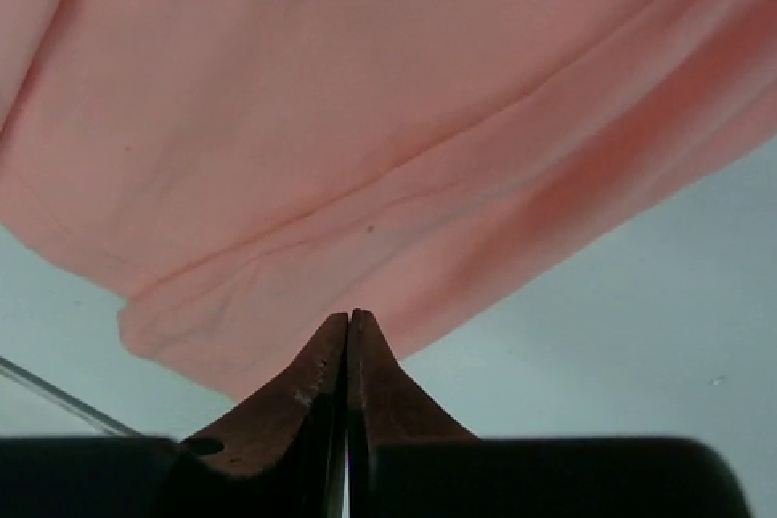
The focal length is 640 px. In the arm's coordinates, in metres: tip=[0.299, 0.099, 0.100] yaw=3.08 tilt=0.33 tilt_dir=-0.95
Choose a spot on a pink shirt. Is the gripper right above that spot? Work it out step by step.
Pink shirt: pixel (339, 61)
Where the gripper would land: (402, 179)
Gap right in the picture ~ -0.019 m
Gap up in the picture ~ 0.038 m
Picture right, in the arm's axes = (cos(yaw), sin(yaw)) = (cos(3.08), sin(3.08)) = (-0.998, 0.062)
Picture up, in the arm's axes = (-sin(yaw), cos(yaw)) = (-0.062, -0.998)
Move = gap right * picture right + gap up * picture up = -0.019 * (-0.998, 0.062) + 0.038 * (-0.062, -0.998) = (0.017, -0.039) m
New position = tip + move = (0.299, 0.099) + (0.017, -0.039) = (0.316, 0.060) m
Distance to move = sqrt(0.017**2 + (-0.039)**2) = 0.043 m
Lined up (within 0.02 m)? 0.043 >= 0.02, so no
